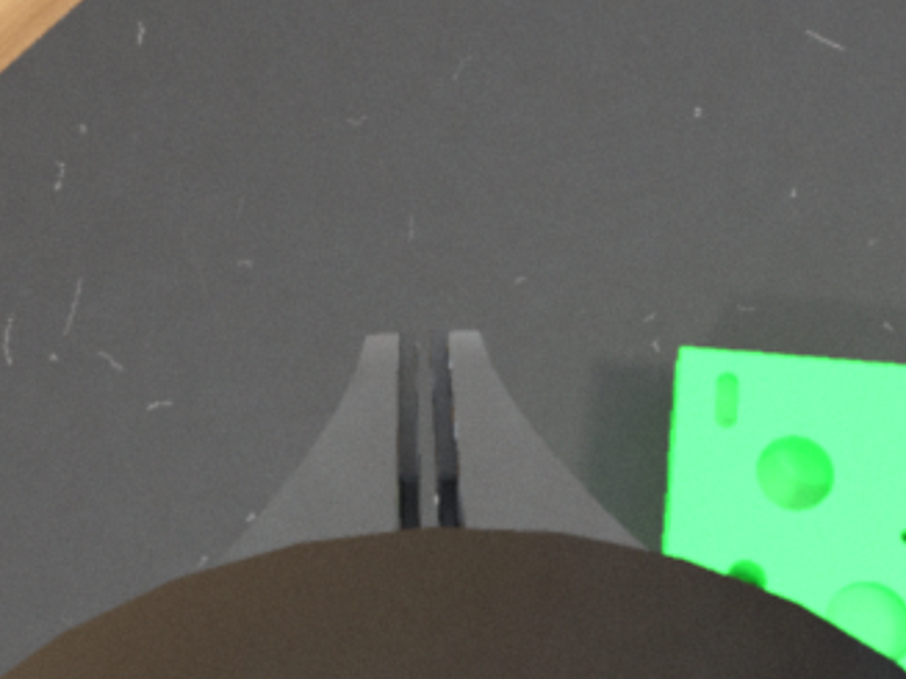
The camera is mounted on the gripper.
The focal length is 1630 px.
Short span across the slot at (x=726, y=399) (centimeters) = 0.7
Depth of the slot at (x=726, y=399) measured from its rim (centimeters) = 0.6
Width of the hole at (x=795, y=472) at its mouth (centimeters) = 2.3
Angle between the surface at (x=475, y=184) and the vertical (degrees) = 90
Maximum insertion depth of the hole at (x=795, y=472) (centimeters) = 1.6
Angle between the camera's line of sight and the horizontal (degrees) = 70
